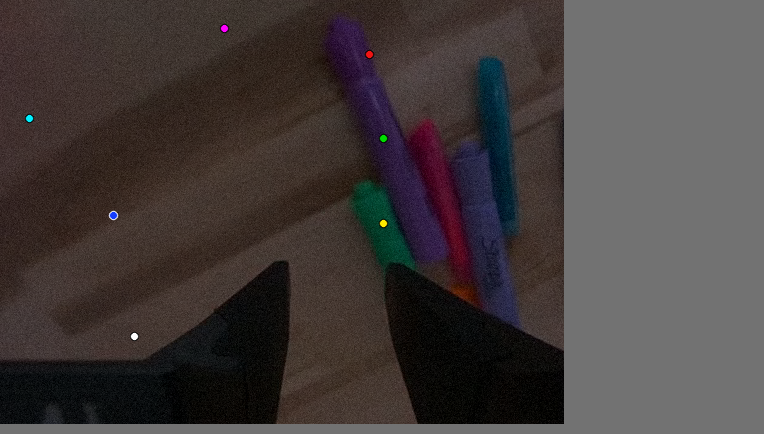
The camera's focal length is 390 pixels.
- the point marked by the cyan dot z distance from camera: 18.9 cm
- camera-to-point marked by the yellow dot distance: 18.7 cm
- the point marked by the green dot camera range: 17.7 cm
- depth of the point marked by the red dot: 17.3 cm
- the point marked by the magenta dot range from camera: 17.9 cm
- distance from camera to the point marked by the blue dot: 20.0 cm
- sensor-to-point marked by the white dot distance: 21.7 cm
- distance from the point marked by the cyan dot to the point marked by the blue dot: 5.7 cm
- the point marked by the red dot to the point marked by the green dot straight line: 3.7 cm
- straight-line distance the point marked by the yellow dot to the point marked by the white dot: 14.6 cm
